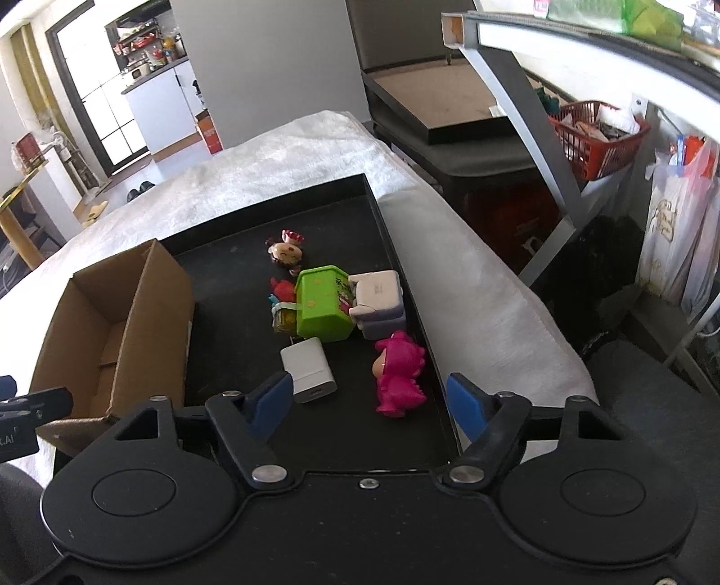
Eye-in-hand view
The point at (205, 119) to the point at (182, 206), how far (millimeters)? Use a full sentence.

The straight-line distance between the point at (205, 119) and the point at (182, 206) is 1636 mm.

Is the point at (254, 213) more remote from the camera than the point at (442, 311)? (Y/N)

Y.

is the point at (205, 119) more distant from the lens than the point at (207, 352)
(Y/N)

Y.

Is the point at (182, 206) nearer to the camera than the point at (399, 317), or the other way round? Use a full sentence.

Weighing the point at (399, 317) against the point at (182, 206) for camera distance, the nearer is the point at (399, 317).

Report the depth value at the point at (199, 311). In millimeters, please. Use a full sentence.

Along the camera's viewing axis, the point at (199, 311) is 332 mm out.

